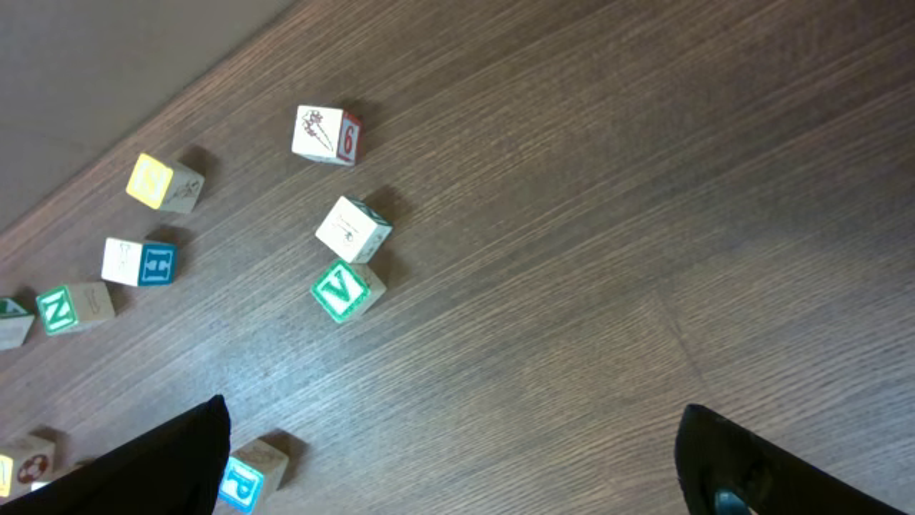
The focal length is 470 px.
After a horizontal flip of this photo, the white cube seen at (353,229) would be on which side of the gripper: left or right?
right
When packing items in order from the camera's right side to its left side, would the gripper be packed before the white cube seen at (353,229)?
yes
